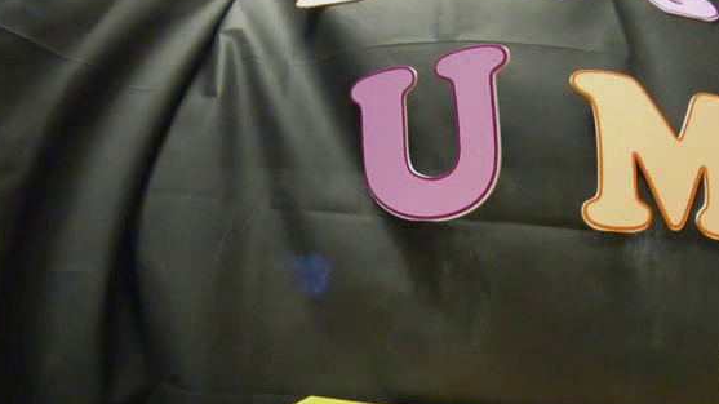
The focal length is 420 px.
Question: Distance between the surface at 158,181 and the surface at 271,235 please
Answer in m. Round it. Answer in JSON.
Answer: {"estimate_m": 0.23}

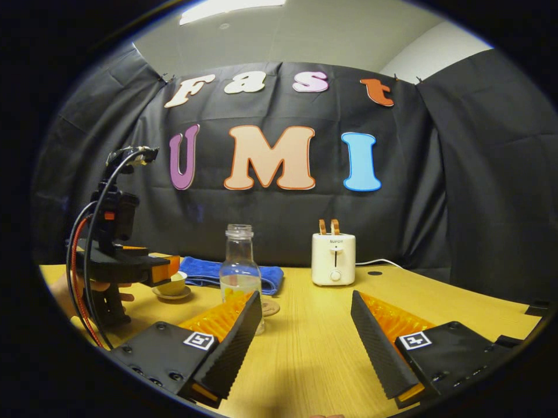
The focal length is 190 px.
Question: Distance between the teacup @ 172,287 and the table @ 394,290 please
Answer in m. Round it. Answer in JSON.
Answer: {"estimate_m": 0.55}

